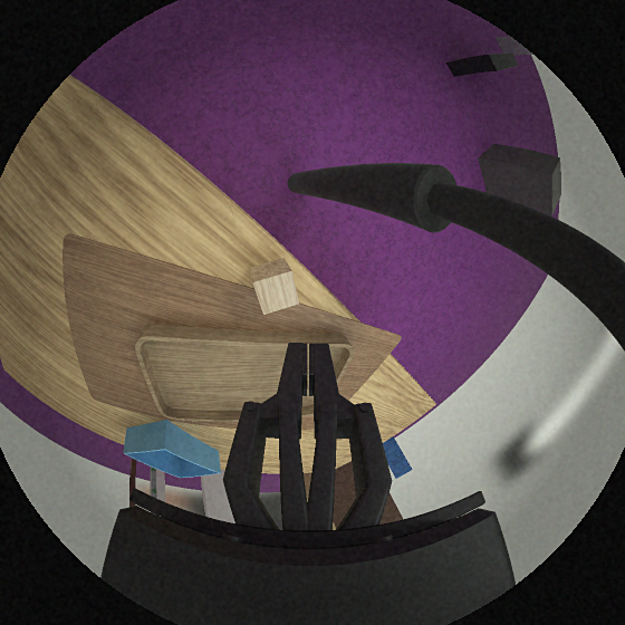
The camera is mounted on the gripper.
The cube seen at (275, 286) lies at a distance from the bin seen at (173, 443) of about 36.1 centimeters.
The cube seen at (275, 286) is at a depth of 18.7 centimeters.
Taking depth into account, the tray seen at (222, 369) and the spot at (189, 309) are 10.2 centimeters apart.
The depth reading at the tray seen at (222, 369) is 26.7 centimeters.
